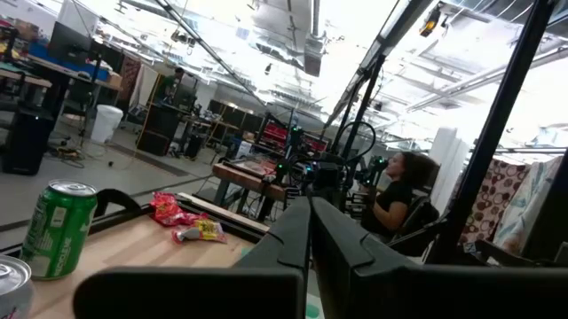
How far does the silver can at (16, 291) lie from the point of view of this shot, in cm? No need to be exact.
From the lens, the silver can at (16, 291) is about 20 cm away.
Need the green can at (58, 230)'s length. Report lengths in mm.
The actual length of the green can at (58, 230) is close to 127 mm.
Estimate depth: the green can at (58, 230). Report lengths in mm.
The depth of the green can at (58, 230) is 360 mm.
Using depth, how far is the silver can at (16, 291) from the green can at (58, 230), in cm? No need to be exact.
The direct distance between the silver can at (16, 291) and the green can at (58, 230) works out to 19 cm.
